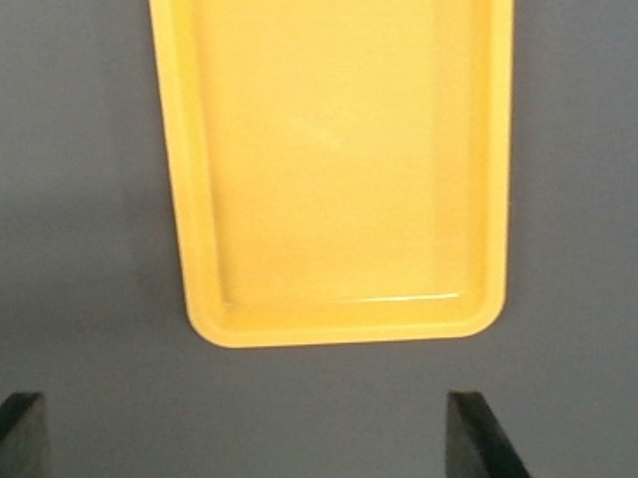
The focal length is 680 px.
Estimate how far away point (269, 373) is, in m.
0.629
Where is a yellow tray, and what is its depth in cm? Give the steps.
Location: (334, 64)
Edge pixels: (166, 145), (509, 126)
Span in the image = sqrt((509 - 166)^2 + (145 - 126)^2) = 344 px
Actual span ≈ 26.8 cm
Distance from the camera = focal length * actual span / span in the image = 680 * 26.8 / 344 = 53.0 cm
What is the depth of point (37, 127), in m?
0.569
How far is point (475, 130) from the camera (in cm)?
55.0
